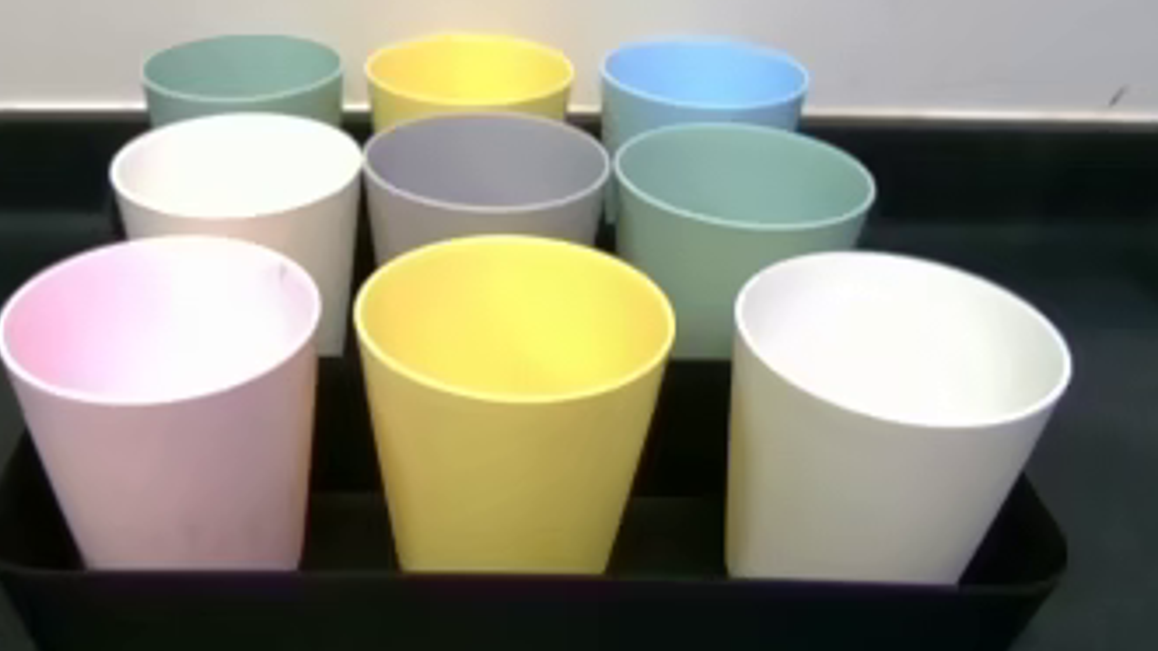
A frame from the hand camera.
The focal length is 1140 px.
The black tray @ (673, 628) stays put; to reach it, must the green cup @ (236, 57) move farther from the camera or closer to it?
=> closer
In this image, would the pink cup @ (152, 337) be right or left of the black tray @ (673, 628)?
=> left
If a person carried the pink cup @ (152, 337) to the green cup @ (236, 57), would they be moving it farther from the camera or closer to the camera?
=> farther
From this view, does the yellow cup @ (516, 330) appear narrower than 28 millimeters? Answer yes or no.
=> no
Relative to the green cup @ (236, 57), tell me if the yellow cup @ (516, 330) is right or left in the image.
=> right
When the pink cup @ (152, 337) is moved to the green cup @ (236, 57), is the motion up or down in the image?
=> up
